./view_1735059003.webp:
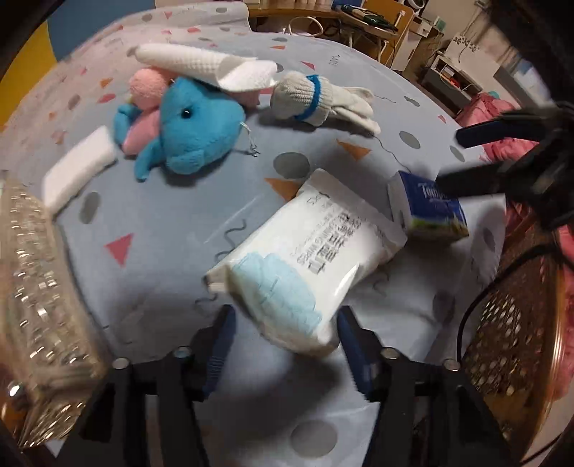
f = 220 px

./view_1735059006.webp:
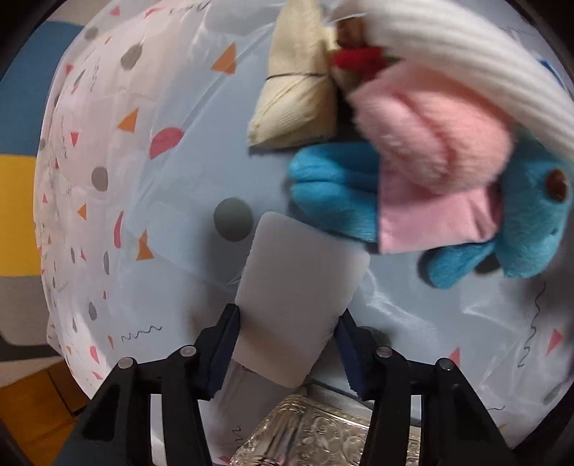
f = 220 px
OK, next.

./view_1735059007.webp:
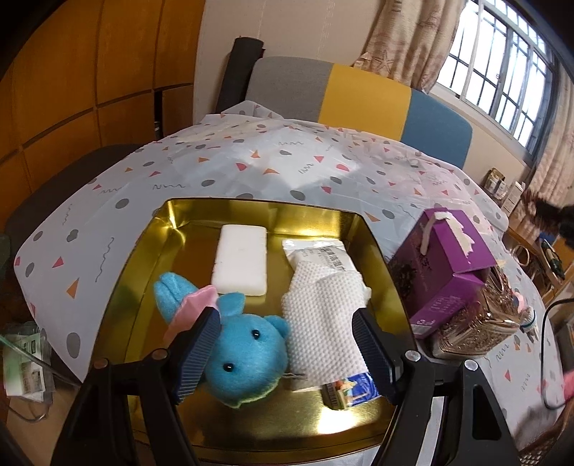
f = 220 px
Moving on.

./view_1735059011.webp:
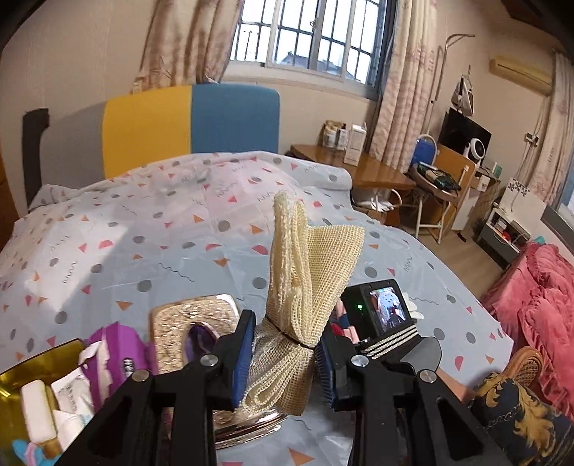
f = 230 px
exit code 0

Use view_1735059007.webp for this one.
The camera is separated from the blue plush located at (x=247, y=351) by 5.7in.
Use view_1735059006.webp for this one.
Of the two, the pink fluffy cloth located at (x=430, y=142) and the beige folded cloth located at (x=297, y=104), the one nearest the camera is the pink fluffy cloth.
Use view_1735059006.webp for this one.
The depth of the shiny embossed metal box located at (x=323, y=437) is 3.3in.
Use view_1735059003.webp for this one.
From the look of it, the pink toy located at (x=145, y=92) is 4.4in from the camera.
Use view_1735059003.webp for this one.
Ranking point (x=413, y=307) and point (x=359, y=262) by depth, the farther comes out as point (x=413, y=307).
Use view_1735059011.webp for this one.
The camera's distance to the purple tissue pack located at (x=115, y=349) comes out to 5.6in.
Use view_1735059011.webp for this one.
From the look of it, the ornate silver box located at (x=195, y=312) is 9.3in from the camera.
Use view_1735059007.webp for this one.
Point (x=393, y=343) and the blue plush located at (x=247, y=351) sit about 4.0in from each other.
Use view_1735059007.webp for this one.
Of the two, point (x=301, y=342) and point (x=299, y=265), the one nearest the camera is point (x=301, y=342).
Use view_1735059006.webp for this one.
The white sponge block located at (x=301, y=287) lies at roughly 4.1in from the camera.
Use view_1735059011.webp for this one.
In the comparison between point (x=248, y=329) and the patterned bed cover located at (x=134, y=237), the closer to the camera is point (x=248, y=329).
